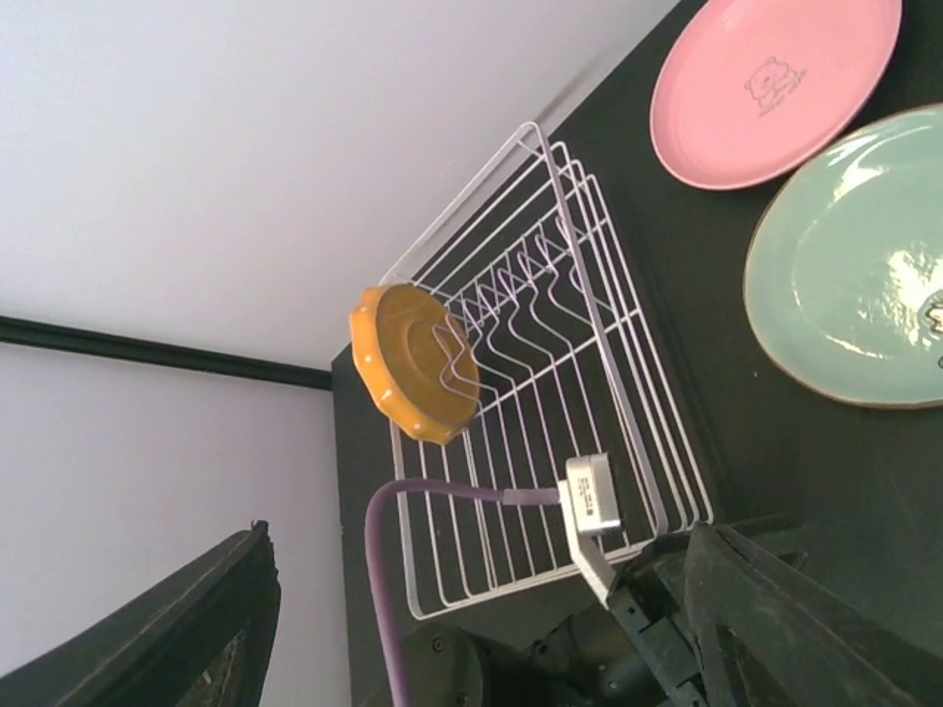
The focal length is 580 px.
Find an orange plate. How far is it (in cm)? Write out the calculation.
Position in the image: (411, 361)
Edges: (378, 286), (453, 436)
Apparent size = sqrt((453 - 378)^2 + (436 - 286)^2) = 168 px
Real size ≈ 18.0 cm
Depth = focal length * real size / apparent size = 580 * 18.0 / 168 = 62.1 cm
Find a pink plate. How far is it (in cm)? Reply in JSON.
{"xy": [774, 83], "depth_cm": 47.5}
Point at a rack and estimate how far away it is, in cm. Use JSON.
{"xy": [590, 427], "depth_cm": 56.8}
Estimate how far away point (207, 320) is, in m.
0.93
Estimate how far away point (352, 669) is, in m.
0.86
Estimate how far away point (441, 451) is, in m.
0.76
